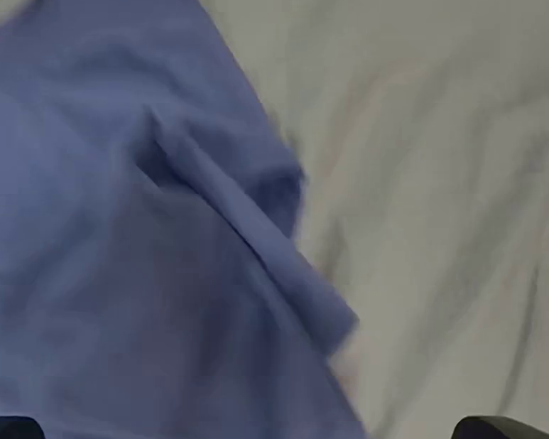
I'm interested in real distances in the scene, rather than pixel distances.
distance from pixel [85, 350] to pixel [109, 271] is roughly 4 cm
Between pixel [229, 23] and pixel [85, 350], the one that comes first in depth is pixel [85, 350].
Pixel [113, 219] sits 20 cm from the camera.
Pixel [226, 225] is at a depth of 20 cm.
In this image, the depth of pixel [79, 50] is roughly 25 cm.
The direct distance between pixel [226, 225] and pixel [79, 50] works out to 18 cm.
Pixel [253, 185] is at a depth of 20 cm.
